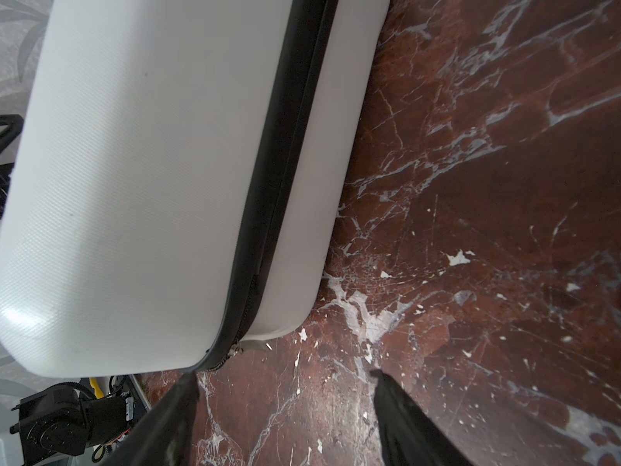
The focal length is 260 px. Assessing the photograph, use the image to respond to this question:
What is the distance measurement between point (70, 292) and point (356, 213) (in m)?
0.203

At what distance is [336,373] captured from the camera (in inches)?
8.74

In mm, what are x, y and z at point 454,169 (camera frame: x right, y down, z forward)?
(100, -42, 199)

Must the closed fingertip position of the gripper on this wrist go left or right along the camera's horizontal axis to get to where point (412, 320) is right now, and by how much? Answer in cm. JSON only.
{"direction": "right", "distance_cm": 8.3}

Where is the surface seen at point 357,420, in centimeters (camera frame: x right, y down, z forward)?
(3.4, 13.4, 20.4)

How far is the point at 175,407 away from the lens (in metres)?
0.071

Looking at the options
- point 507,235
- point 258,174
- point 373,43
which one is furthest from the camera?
point 373,43

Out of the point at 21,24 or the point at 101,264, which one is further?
the point at 21,24

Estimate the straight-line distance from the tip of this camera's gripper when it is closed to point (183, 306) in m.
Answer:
0.066

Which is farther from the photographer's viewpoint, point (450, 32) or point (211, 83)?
point (450, 32)

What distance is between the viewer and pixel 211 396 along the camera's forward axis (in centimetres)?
31.6

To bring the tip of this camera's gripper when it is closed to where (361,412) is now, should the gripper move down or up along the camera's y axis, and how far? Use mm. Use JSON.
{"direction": "down", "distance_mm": 77}

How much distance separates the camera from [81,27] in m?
0.095

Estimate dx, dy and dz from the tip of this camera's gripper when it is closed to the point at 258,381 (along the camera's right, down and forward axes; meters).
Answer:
(-0.044, 0.096, 0.179)

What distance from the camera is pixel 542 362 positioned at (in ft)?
0.505

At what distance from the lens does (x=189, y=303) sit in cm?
13.1

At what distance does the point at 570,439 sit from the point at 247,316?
0.569ft

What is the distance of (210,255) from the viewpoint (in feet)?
0.445

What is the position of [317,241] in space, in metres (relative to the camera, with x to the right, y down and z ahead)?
(0.004, 0.007, 0.223)

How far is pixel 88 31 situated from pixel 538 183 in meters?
0.237

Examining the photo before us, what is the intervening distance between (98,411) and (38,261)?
451 millimetres

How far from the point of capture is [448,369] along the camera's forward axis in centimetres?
17.7

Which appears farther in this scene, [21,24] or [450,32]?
[21,24]

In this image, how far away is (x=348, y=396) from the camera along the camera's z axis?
0.695 feet

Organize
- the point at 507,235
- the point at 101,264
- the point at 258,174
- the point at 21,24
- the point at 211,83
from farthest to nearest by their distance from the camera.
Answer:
the point at 21,24 → the point at 507,235 → the point at 258,174 → the point at 211,83 → the point at 101,264

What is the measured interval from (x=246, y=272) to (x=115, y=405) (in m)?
0.459

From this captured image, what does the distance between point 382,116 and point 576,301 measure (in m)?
0.175
